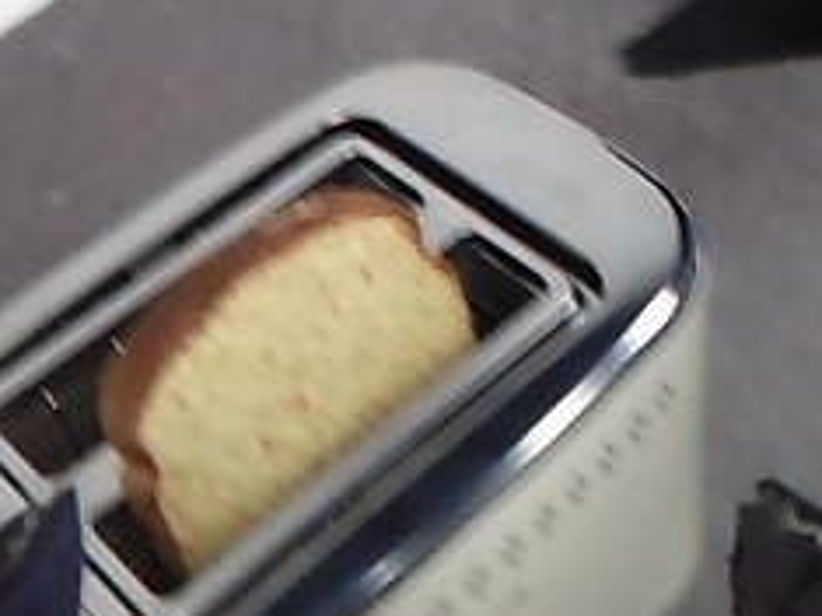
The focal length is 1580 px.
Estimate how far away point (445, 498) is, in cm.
40.9
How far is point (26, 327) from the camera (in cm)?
47.2
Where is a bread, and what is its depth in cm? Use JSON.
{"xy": [323, 320], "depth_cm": 41.5}
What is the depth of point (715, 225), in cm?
70.3
